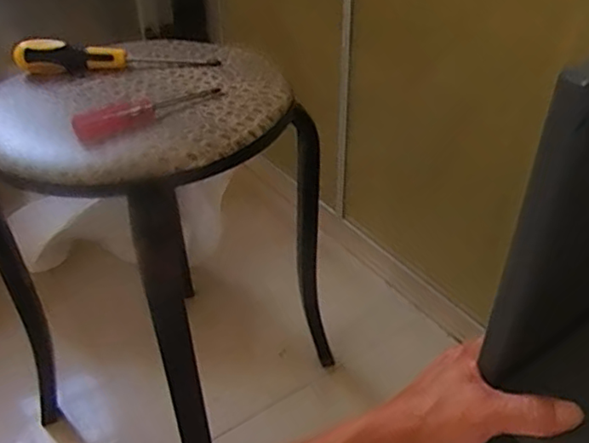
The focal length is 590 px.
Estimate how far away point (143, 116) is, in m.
0.52
